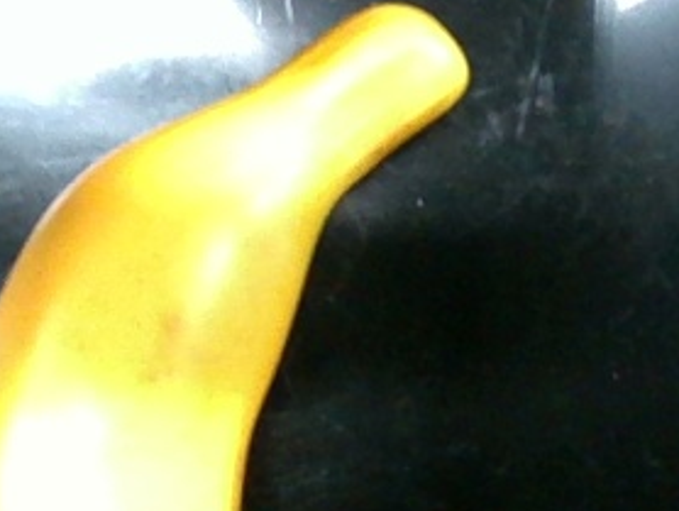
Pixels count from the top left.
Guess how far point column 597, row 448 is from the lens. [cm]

16.0 cm

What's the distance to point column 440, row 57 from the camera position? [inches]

5.2 in

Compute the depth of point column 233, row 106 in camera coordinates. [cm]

12.7 cm

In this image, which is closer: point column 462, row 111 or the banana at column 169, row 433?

The banana at column 169, row 433

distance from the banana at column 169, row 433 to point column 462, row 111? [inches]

2.7 in

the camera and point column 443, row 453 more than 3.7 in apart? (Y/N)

Y

